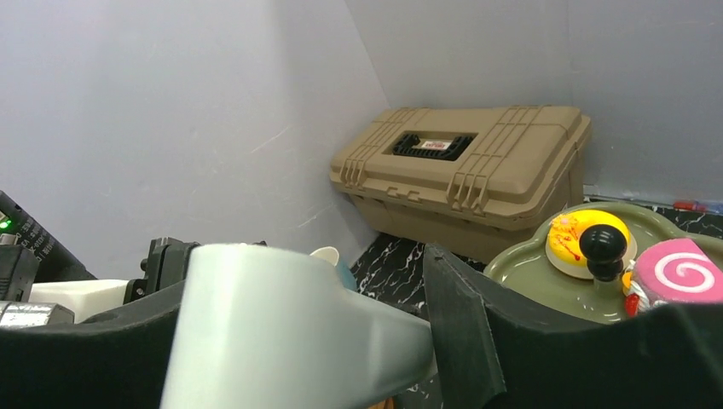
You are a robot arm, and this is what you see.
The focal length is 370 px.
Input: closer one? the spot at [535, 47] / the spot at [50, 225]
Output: the spot at [50, 225]
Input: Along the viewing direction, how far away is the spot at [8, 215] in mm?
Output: 161 millimeters
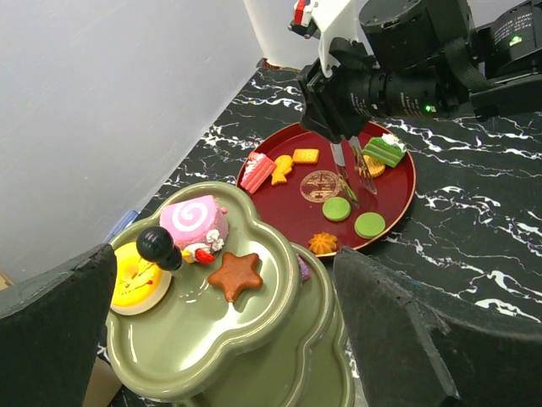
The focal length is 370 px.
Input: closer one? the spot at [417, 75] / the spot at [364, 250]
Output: the spot at [417, 75]
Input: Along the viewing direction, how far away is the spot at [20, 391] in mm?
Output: 76 millimeters
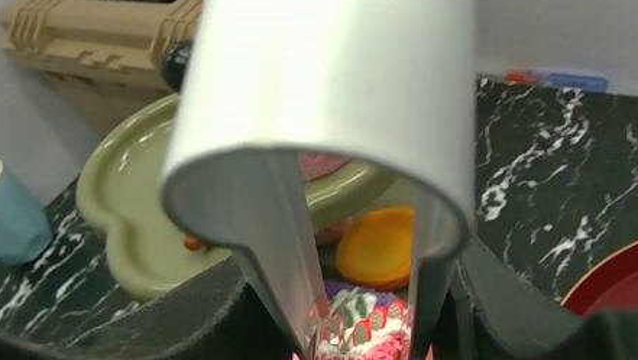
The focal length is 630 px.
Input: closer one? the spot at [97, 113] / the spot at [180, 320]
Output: the spot at [180, 320]
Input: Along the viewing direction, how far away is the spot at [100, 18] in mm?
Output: 682 millimeters
